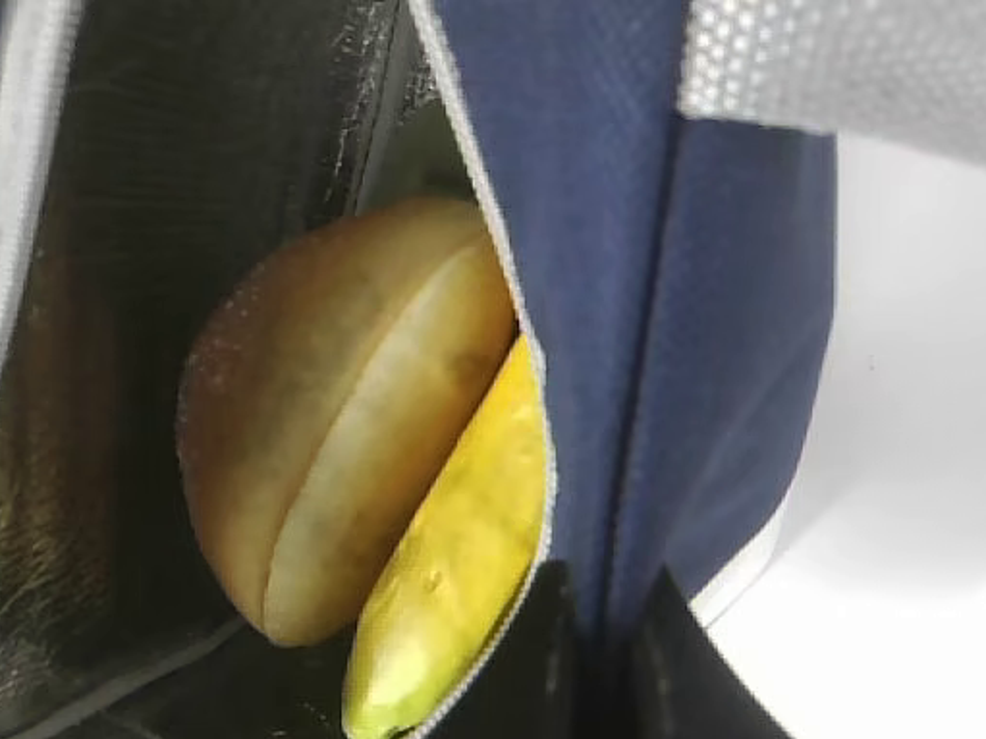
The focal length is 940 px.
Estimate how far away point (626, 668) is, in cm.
9.8
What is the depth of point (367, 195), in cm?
27.4
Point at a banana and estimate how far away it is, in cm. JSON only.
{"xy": [464, 554], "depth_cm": 20.2}
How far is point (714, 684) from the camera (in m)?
0.088
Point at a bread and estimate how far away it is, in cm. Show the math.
Position in the image: (336, 381)
Edge pixels: (219, 578), (437, 198)
Span in the image = √((437 − 219)² + (578 − 198)²) = 438 px
True span ≈ 10.0 cm
Distance from the camera = focal length × true span / span in the image = 940 × 10.0 / 438 = 21.5 cm
